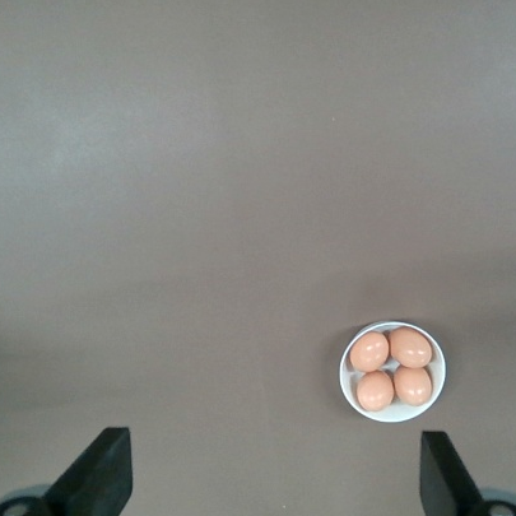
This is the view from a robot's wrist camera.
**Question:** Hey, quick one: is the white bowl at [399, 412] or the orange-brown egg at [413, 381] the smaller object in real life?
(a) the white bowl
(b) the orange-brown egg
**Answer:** b

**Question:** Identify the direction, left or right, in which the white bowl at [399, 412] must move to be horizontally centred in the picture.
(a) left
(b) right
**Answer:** a

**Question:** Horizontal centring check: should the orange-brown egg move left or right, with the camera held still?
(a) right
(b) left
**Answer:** b

